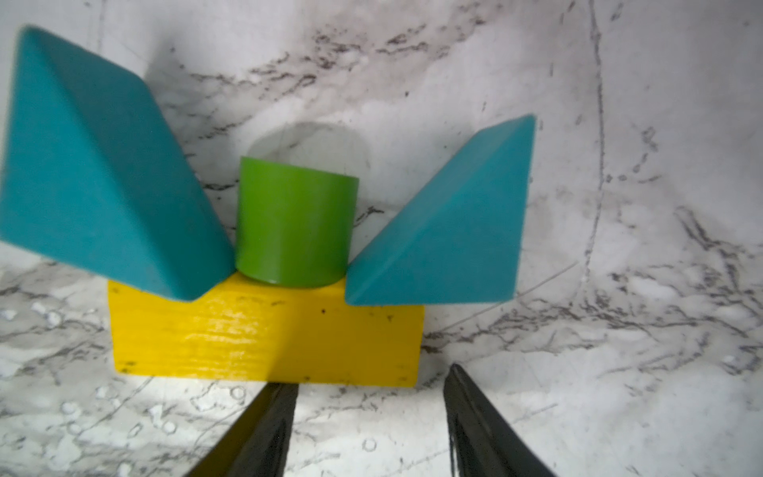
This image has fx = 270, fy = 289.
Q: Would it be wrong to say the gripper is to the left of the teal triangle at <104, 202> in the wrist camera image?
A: yes
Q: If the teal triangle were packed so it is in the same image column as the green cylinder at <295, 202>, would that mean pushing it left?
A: no
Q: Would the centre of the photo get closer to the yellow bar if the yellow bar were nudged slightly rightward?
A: yes
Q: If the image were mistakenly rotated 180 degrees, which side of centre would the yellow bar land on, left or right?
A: right
